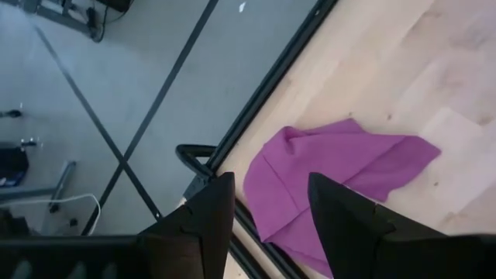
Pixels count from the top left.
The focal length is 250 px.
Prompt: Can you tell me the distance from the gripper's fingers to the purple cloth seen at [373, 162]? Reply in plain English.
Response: The purple cloth seen at [373, 162] is located 26.7 centimetres from the end effector's fingertips.

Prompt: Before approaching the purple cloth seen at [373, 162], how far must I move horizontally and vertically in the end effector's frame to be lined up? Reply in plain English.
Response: The in-plane displacement from the gripper axis to the purple cloth seen at [373, 162] amounts to 15.1 centimetres right and 8.2 centimetres down.

